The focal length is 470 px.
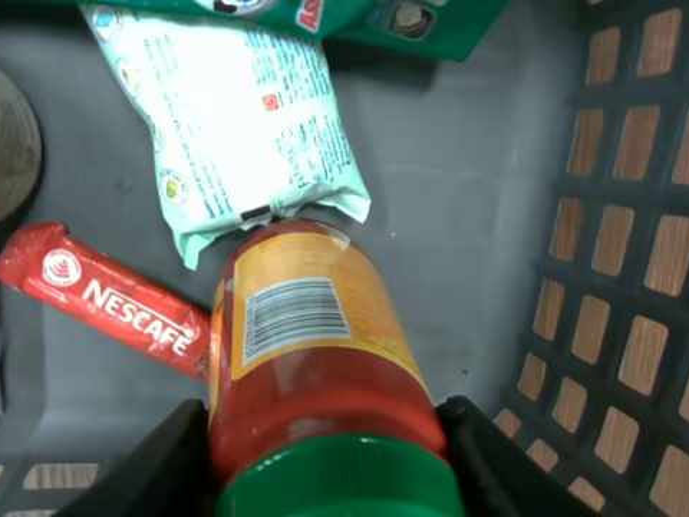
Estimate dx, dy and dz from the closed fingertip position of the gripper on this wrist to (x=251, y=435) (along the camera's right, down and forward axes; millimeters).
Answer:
(-10, -6, -23)

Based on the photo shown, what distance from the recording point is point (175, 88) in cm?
14.8

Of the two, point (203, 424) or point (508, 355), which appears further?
point (508, 355)

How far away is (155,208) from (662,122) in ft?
0.600

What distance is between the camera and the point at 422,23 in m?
0.142

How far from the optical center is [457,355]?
0.221m

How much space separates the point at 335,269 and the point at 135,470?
0.203 ft

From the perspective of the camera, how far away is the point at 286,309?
0.096m

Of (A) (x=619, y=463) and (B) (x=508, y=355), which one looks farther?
(B) (x=508, y=355)

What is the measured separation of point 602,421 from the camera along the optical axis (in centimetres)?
17.1

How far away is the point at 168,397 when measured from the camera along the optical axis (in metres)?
0.201

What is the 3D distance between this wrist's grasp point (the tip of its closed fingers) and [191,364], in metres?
0.113

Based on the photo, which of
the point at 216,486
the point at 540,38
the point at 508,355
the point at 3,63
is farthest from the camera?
the point at 508,355

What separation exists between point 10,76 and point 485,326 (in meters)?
0.218

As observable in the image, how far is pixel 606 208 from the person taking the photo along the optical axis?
17.4cm

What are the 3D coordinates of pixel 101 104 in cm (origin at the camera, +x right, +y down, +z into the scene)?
(-9.2, -5.8, 17.2)

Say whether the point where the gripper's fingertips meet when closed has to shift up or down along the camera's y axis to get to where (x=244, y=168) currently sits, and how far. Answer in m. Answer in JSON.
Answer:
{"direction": "up", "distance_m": 0.064}

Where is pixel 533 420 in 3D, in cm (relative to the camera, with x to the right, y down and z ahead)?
(8.1, 7.0, 20.2)

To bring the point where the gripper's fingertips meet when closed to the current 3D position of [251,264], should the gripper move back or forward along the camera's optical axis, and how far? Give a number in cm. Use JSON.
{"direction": "forward", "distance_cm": 2.4}

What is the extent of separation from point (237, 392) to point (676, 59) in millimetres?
166

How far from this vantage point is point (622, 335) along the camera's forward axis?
0.543ft

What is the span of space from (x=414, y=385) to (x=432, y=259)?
0.130 metres

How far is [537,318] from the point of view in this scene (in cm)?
20.6

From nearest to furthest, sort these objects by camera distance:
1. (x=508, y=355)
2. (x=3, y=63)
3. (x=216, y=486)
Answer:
(x=216, y=486), (x=3, y=63), (x=508, y=355)

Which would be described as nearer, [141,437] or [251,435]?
[251,435]

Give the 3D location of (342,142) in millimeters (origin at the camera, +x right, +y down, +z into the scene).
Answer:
(-1, -42, 169)

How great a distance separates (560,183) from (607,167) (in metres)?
0.023
